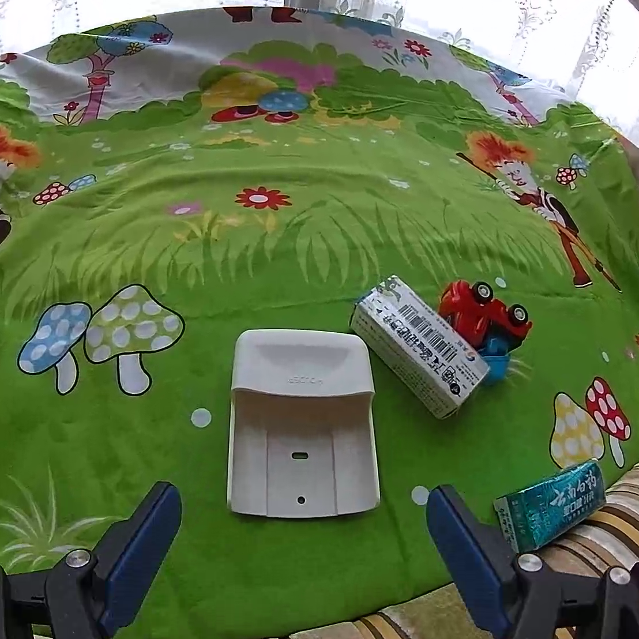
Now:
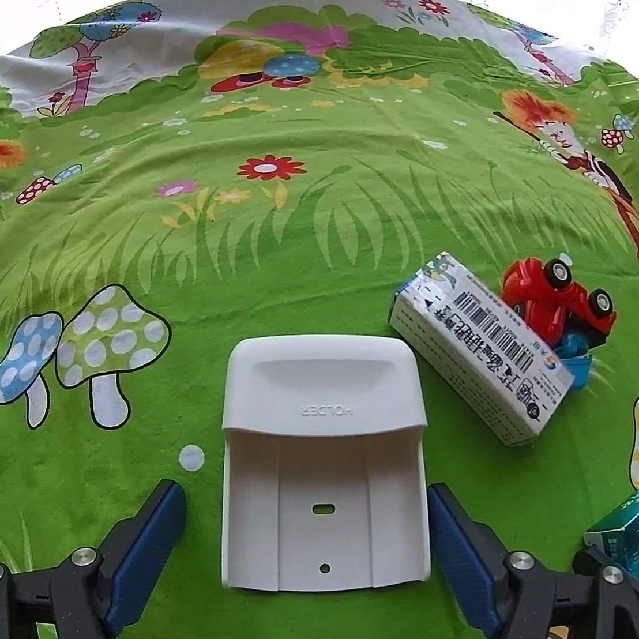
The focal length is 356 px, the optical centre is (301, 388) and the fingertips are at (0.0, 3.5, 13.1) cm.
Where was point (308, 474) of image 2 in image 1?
[288, 431]
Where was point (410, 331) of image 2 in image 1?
[365, 331]
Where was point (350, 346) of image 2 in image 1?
[322, 338]
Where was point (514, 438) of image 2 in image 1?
[443, 410]
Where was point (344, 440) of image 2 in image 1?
[317, 400]
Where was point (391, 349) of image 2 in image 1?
[351, 341]
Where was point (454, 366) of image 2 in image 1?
[396, 357]
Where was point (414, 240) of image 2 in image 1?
[373, 264]
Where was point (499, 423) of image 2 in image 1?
[431, 399]
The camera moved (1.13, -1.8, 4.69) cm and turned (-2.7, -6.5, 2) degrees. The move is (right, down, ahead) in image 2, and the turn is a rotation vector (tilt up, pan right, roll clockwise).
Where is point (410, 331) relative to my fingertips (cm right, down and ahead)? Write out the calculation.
In image 1: (365, 331)
Lens distortion: small
Without the rotation = (365, 331) rotated by (2.7, 6.5, -2) degrees = (406, 309)
Parallax in y = 309 − 331 = -22 px
Pixels from centre = 309 − 388 = -79 px
Depth = (focal length × move down − pixels from centre × move ahead) ÷ parallax = (356 × (-1.8) − (-79) × 4.69) ÷ (-22) = (-640.8 − (-370.51)) ÷ (-22) = -270.29 ÷ (-22) = 12.3 cm
Right of the camera ≈ 3.9 cm
Down from the camera ≈ -2.1 cm
From the fingertips = (right, down, depth) − fingertips = (3.9, -2.1, 12.3) − (0.0, 3.5, 13.1) = (3.9, -5.6, -0.8) cm
Would closing now pinch that exact spot? no
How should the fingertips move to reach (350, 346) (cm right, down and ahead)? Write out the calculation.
In image 1: (322, 338)
Lens distortion: small
Without the rotation = (322, 338) rotated by (2.7, 6.5, -2) degrees = (361, 319)
Parallax in y = 319 − 346 = -27 px
Pixels from centre = 319 − 388 = -69 px
Depth = (focal length × move down − pixels from centre × move ahead) ÷ parallax = (356 × (-1.8) − (-69) × 4.69) ÷ (-27) = (-640.8 − (-323.61)) ÷ (-27) = -317.19 ÷ (-27) = 11.7 cm
Right of the camera = (x − centre x) × depth ÷ focal length = (350 − 301) × 11.7 ÷ 356 = 1.6 cm
Down from the camera = (y − centre y) × depth ÷ focal length = (346 − 388) × 11.7 ÷ 356 = -1.4 cm
From the fingertips = (right, down, depth) − fingertips = (1.6, -1.4, 11.7) − (0.0, 3.5, 13.1) = (1.6, -4.9, -1.4) cm
Would closing now pinch that exact spot? no
